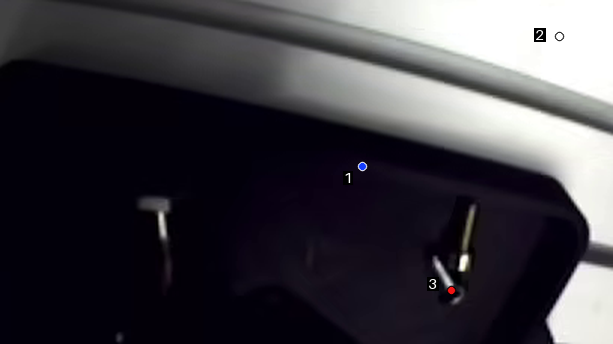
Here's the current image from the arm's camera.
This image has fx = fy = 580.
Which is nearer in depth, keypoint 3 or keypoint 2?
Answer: Keypoint 2
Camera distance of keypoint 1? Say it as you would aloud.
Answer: Sixteen centimetres
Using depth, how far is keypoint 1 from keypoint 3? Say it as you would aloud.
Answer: Six centimetres
